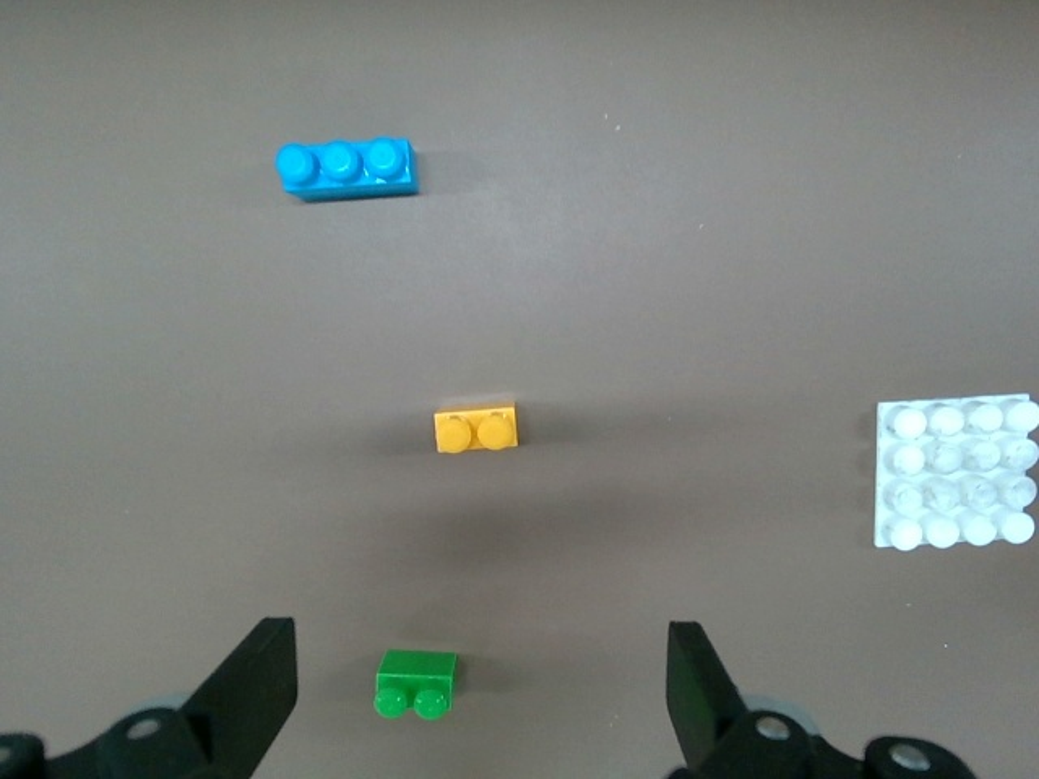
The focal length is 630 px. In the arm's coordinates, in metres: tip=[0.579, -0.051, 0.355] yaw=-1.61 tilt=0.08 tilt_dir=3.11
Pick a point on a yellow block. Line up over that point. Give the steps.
Yellow block: pixel (476, 430)
Going straight down, the gripper lands at: (511, 408)
Error right in the picture ≈ -0.027 m
Error up in the picture ≈ -0.017 m
Picture right, in the arm's axes = (cos(yaw), sin(yaw)) = (cos(-1.61), sin(-1.61)) = (-0.039, -0.999)
Picture up, in the arm's axes = (-sin(yaw), cos(yaw)) = (0.999, -0.039)
Move = error right * picture right + error up * picture up = -0.027 * (-0.039, -0.999) + (-0.017) * (0.999, -0.039) = (-0.016, 0.028) m
Target = tip + move = (0.579, -0.051) + (-0.016, 0.028) = (0.563, -0.023) m
Length of the move = sqrt((-0.016)^2 + 0.028^2) = 0.032 m
Lined up before the move (within 0.02 m)? 0.032 >= 0.02, so no
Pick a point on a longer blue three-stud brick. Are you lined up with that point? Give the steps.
Longer blue three-stud brick: pixel (344, 167)
Going straight down, the gripper lands at: (511, 408)
Error right in the picture ≈ -0.114 m
Error up in the picture ≈ 0.178 m
Picture right, in the arm's axes = (cos(yaw), sin(yaw)) = (cos(-1.61), sin(-1.61)) = (-0.039, -0.999)
Picture up, in the arm's axes = (-sin(yaw), cos(yaw)) = (0.999, -0.039)
Move = error right * picture right + error up * picture up = -0.114 * (-0.039, -0.999) + 0.178 * (0.999, -0.039) = (0.182, 0.107) m
Target = tip + move = (0.579, -0.051) + (0.182, 0.107) = (0.761, 0.056) m
Length of the move = sqrt(0.182^2 + 0.107^2) = 0.211 m
Lined up (within 0.02 m)? 0.211 >= 0.02, so no
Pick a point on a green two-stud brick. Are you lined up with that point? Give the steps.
Green two-stud brick: pixel (418, 680)
Going straight down, the gripper lands at: (511, 408)
Error right in the picture ≈ -0.081 m
Error up in the picture ≈ -0.225 m
Picture right, in the arm's axes = (cos(yaw), sin(yaw)) = (cos(-1.61), sin(-1.61)) = (-0.039, -0.999)
Picture up, in the arm's axes = (-sin(yaw), cos(yaw)) = (0.999, -0.039)
Move = error right * picture right + error up * picture up = -0.081 * (-0.039, -0.999) + (-0.225) * (0.999, -0.039) = (-0.222, 0.090) m
Target = tip + move = (0.579, -0.051) + (-0.222, 0.090) = (0.357, 0.039) m
Length of the move = sqrt((-0.222)^2 + 0.090^2) = 0.240 m
Lined up (within 0.02 m)? 0.240 >= 0.02, so no
